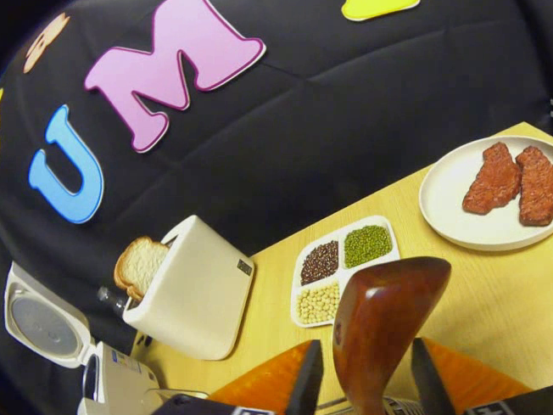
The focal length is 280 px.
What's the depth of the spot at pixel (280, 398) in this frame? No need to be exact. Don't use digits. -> Eight centimetres.
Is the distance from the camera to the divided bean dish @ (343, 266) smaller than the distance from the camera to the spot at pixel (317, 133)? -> Yes.
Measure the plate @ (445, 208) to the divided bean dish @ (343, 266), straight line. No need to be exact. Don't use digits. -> Fifteen centimetres.
